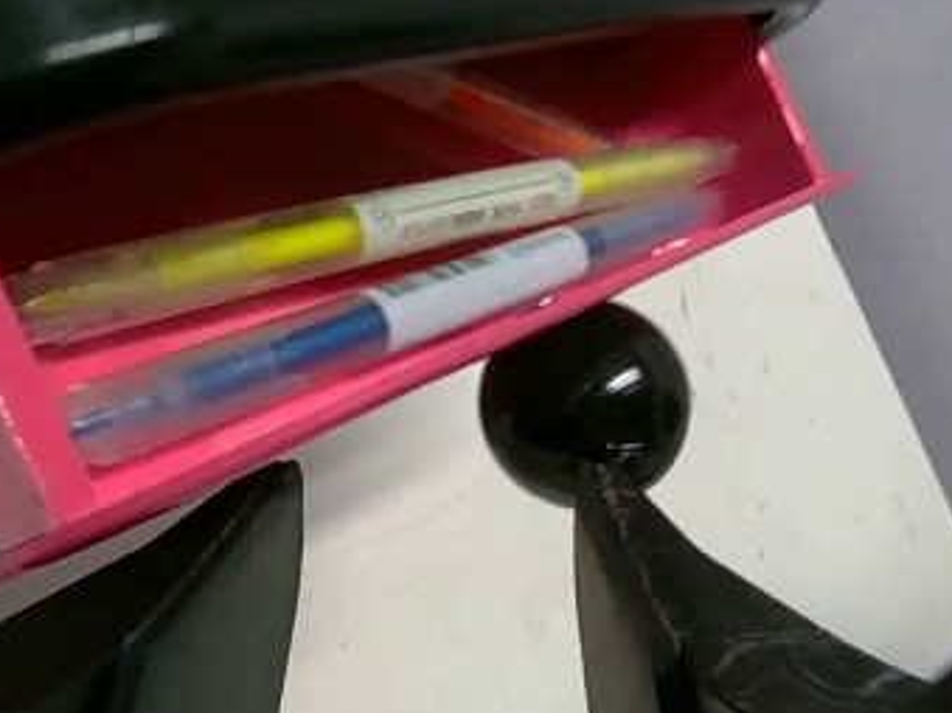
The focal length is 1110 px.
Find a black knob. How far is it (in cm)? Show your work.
Location: (591, 391)
Opposite edges: (495, 455), (680, 368)
Size in the image = √((680 - 495)² + (455 - 368)²) = 204 px
Actual size ≈ 3.0 cm
Distance = focal length × actual size / size in the image = 1110 × 3.0 / 204 = 16.3 cm
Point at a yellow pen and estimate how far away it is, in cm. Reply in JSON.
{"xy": [136, 282], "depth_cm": 11.7}
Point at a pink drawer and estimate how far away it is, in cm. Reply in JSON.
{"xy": [223, 155], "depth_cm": 14.6}
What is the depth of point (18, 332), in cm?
9.6
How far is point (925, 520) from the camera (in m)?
0.575
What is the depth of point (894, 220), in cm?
62.6
